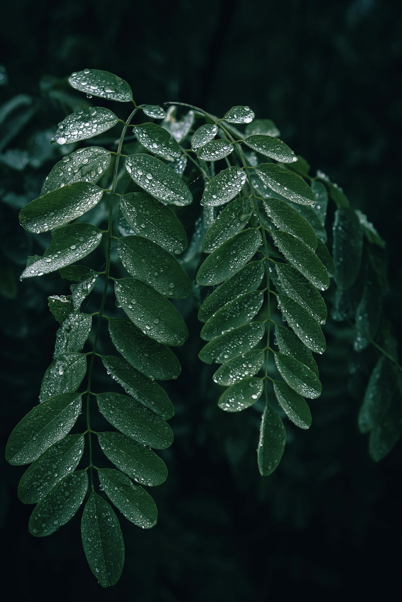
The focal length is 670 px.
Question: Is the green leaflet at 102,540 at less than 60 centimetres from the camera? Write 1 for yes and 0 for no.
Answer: 1

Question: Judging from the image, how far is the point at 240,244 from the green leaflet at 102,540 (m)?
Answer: Roughly 0.143 metres.

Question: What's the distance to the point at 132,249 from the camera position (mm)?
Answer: Depth: 303 millimetres.

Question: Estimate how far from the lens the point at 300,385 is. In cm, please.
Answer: I'd estimate 29.8 centimetres.

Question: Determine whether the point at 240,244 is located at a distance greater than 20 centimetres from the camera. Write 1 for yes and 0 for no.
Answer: 1

